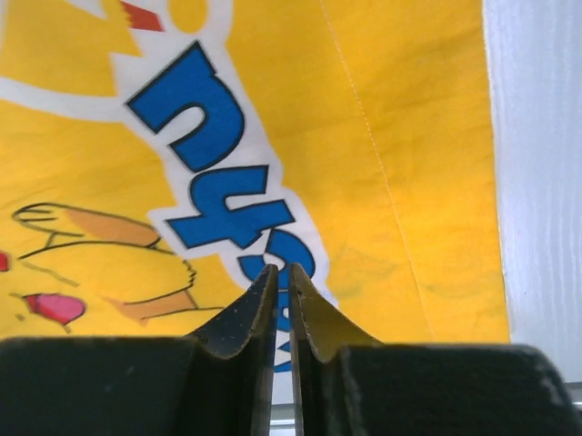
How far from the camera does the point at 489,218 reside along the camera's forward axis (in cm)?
16.6

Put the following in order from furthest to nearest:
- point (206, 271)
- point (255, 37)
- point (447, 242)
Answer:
1. point (206, 271)
2. point (447, 242)
3. point (255, 37)

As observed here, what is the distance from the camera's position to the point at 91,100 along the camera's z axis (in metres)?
0.14

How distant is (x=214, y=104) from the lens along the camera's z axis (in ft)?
0.46

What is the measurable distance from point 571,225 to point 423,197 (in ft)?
0.24

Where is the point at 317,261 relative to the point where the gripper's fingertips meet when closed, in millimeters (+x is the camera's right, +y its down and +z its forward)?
(18, 2, 45)

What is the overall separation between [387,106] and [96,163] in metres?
0.13

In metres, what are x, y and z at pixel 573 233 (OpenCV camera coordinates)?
(0.135, 0.006, 0.168)

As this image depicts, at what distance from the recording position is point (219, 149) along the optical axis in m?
0.15

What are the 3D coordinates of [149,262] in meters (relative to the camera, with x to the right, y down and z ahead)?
(-0.082, 0.024, 0.206)

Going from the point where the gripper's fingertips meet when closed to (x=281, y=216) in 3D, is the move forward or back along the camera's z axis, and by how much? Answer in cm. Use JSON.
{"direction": "forward", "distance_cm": 2.7}

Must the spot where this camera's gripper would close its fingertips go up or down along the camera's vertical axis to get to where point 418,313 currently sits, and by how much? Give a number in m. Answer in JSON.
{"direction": "down", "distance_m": 0.037}

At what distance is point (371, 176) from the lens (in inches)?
6.17

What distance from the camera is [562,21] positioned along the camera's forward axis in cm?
11.4

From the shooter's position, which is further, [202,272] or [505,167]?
[202,272]

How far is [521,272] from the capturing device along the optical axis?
187 millimetres

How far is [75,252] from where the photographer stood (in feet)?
0.67

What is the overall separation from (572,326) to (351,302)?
0.14 metres

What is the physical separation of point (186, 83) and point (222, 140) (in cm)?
2.6

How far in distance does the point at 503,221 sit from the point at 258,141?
0.392 ft

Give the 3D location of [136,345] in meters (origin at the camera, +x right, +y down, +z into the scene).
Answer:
(-0.015, 0.012, 0.034)

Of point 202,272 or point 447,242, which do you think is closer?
point 447,242

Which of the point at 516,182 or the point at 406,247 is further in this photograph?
the point at 406,247

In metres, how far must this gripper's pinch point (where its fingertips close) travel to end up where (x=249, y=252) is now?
0.05

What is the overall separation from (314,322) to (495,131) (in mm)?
109

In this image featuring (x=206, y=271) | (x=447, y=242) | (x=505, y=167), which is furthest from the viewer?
(x=206, y=271)

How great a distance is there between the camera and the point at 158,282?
21.7 cm
